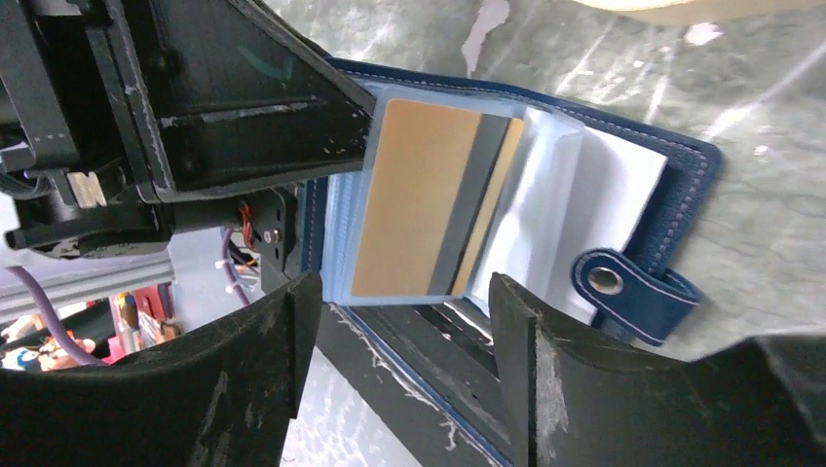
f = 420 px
whats the distance to the card holder at column 644, row 310 from the gripper fingers
Report lengths in inches.
Around 3 in.
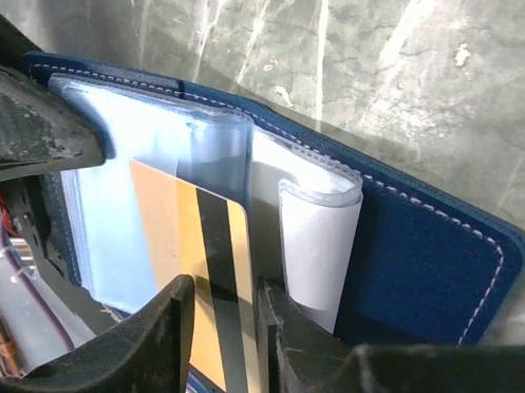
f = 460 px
whats the distance to the card holder at column 438, row 256 from the gripper fingers
Report lengths in inches.
Around 3 in.
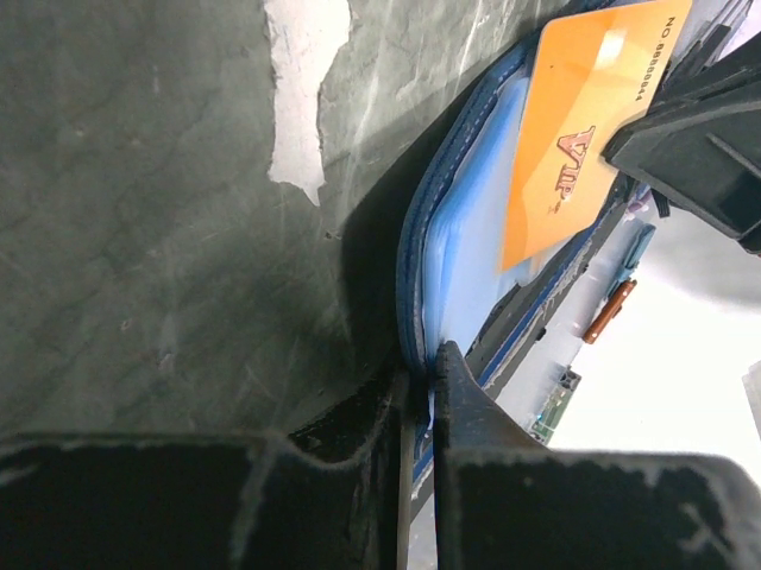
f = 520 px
whats the distance to the orange credit card from the gripper fingers
Report lengths in inches.
Around 4 in.
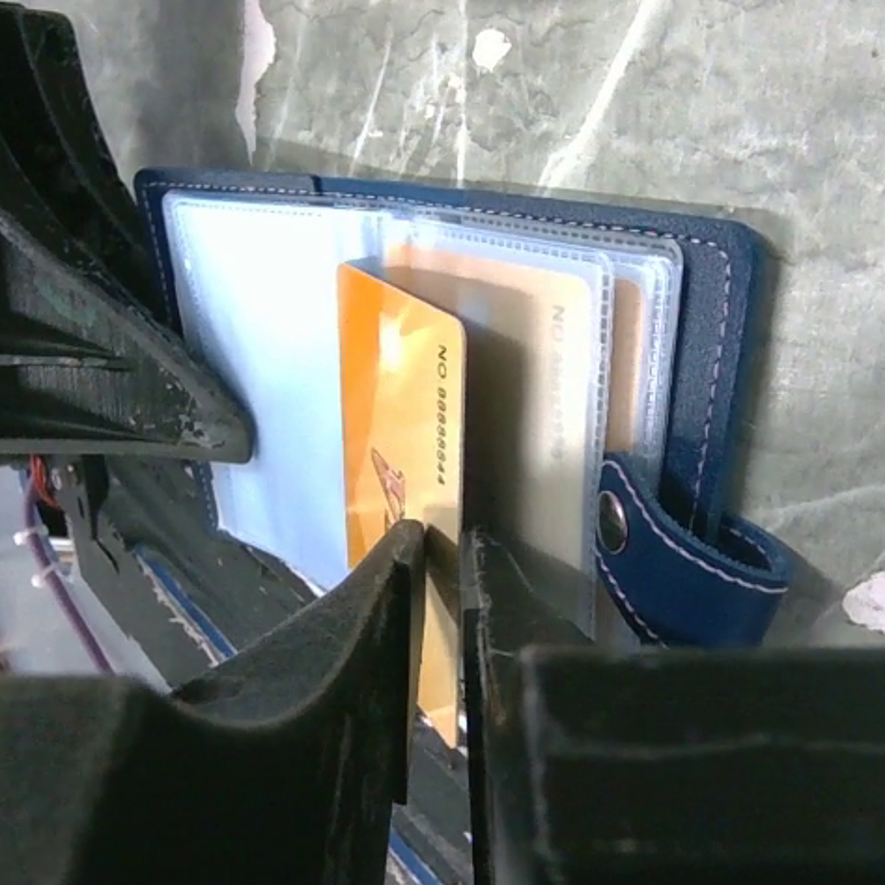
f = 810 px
whats the distance to the card holder at column 695, row 568 from the gripper fingers
Report lengths in inches.
Around 2 in.
